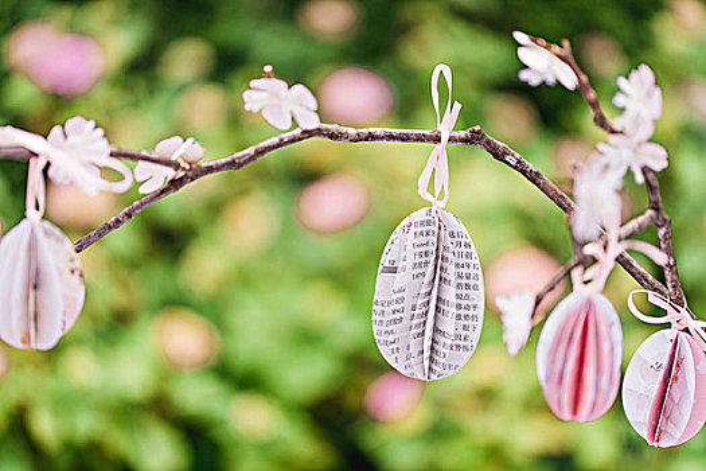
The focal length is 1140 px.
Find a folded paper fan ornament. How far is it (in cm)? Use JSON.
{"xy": [429, 277], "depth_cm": 43.3}
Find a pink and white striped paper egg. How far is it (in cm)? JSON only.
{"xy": [580, 357], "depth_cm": 41.7}
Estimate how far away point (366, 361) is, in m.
0.99
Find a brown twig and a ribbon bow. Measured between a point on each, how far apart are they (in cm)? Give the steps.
Brown twig: pixel (338, 136), depth: about 42.5 cm
Ribbon bow: pixel (440, 148), depth: about 42.4 cm
Difference in the image plane: about 3.8 cm
Depth difference = 42.5 - 42.4 = 0.1 cm
Total distance = sqrt(difference in the image plane^2 + depth difference^2) = sqrt(3.8^2 + 0.1^2) = 3.8 cm
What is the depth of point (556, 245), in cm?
99.7
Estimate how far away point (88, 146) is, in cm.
40.3
